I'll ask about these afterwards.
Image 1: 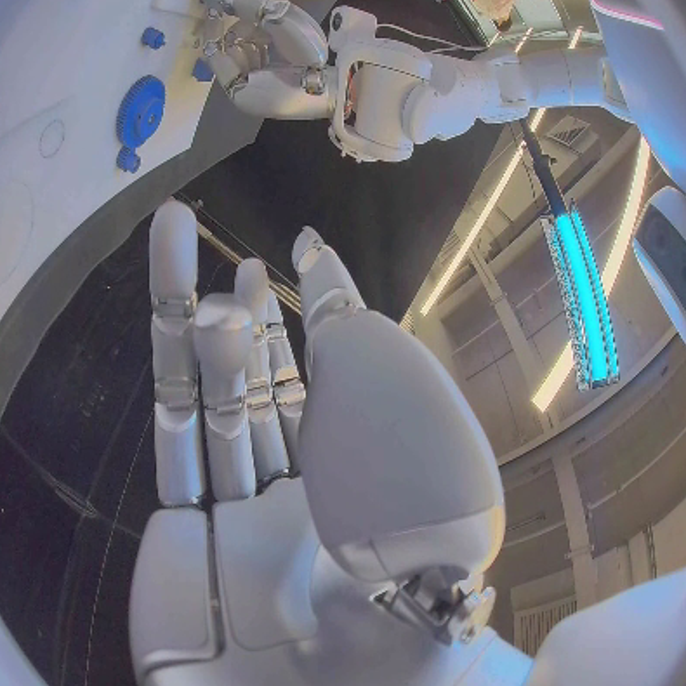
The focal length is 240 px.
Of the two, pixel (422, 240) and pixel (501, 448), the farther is pixel (501, 448).
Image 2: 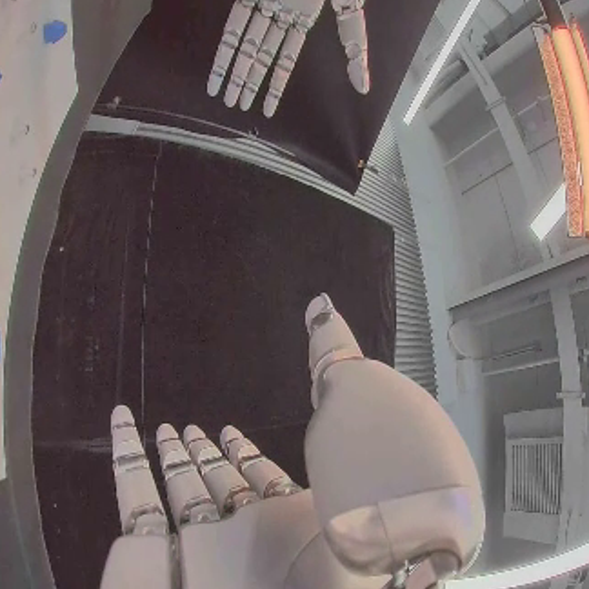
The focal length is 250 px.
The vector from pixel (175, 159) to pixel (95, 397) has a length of 2.4 feet.
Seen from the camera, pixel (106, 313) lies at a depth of 2.3 feet.
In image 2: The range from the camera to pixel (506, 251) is 5.9 feet.
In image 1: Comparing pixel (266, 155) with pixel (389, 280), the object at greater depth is pixel (389, 280).
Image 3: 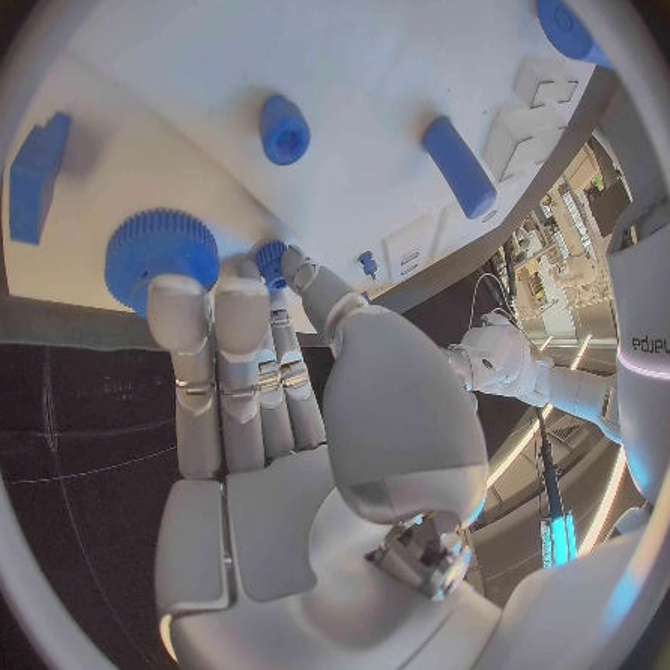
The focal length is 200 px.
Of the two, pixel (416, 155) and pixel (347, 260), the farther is pixel (347, 260).
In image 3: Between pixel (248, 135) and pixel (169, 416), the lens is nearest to pixel (248, 135).
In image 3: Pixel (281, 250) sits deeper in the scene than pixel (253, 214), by 0.1 feet.
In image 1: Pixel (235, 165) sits 2.9 feet from the camera.
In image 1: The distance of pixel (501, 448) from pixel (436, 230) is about 6.3 feet.
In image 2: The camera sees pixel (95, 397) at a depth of 2.0 feet.
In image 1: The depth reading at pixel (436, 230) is 4.4 feet.
